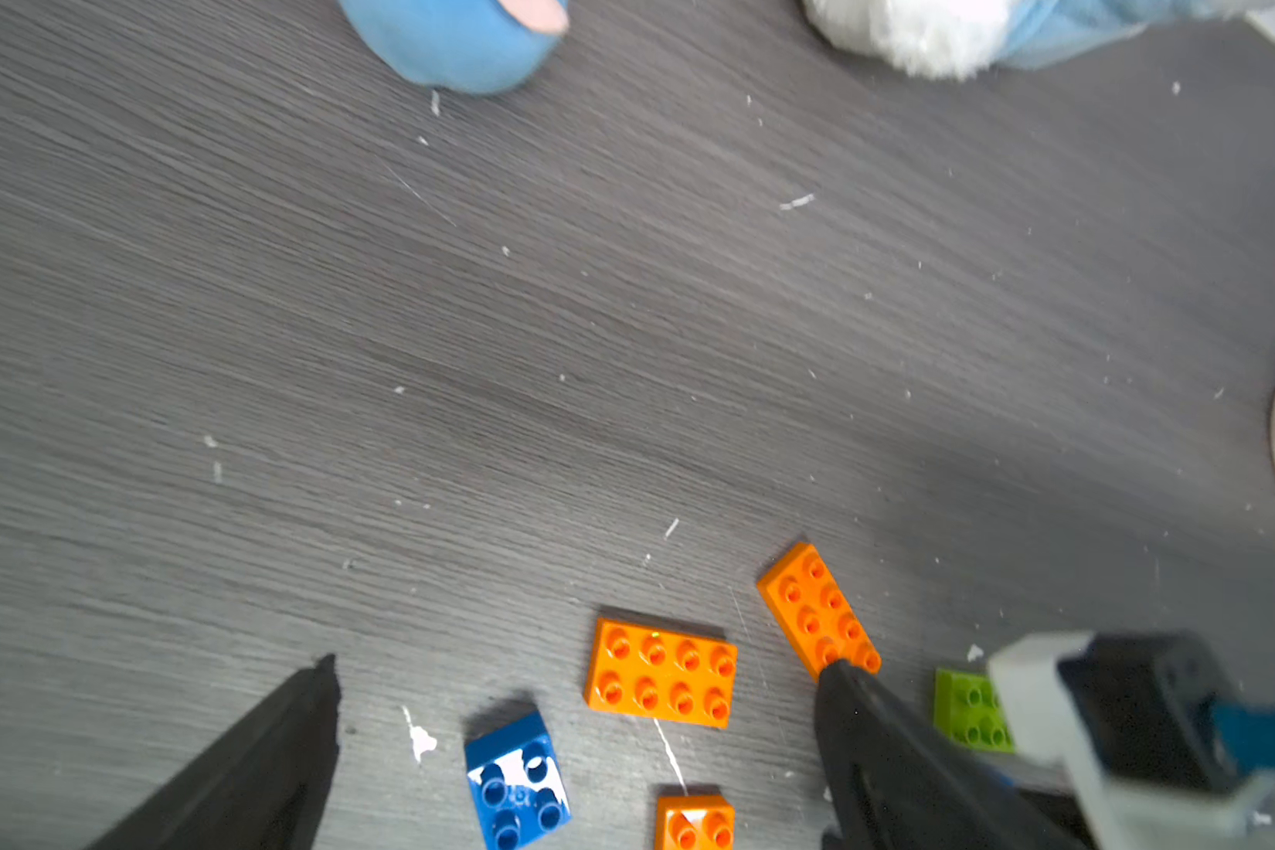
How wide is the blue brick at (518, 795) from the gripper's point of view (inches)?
Roughly 1.3 inches
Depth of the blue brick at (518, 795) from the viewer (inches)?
Roughly 7.3 inches
